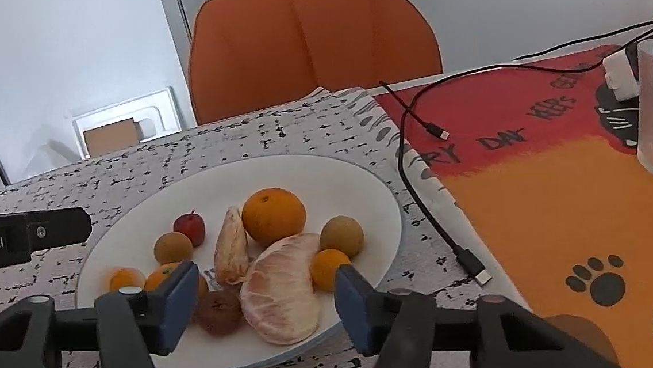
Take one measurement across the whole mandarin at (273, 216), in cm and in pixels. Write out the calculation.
Actual size ≈ 3.5 cm
Edges: (262, 189), (283, 238)
Size in pixels = sqrt((283 - 262)^2 + (238 - 189)^2) = 53 px
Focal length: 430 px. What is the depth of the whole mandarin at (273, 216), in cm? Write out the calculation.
Depth = focal length * actual size / size in pixels = 430 * 3.5 / 53 = 28.4 cm
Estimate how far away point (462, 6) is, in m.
1.093
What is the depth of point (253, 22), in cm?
78.0
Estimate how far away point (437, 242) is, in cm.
25.6
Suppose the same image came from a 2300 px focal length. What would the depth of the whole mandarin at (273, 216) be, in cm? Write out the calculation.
Depth = focal length * actual size / size in pixels = 2300 * 3.5 / 53 = 151.9 cm
